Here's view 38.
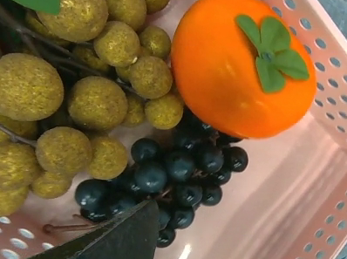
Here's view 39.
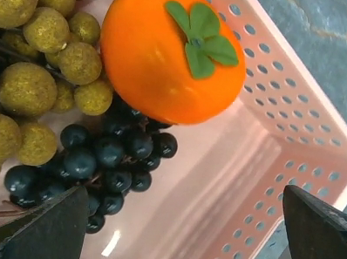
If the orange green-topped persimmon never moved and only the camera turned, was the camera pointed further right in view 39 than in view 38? yes
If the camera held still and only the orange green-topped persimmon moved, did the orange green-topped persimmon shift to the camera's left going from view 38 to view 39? yes
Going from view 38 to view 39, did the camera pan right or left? right
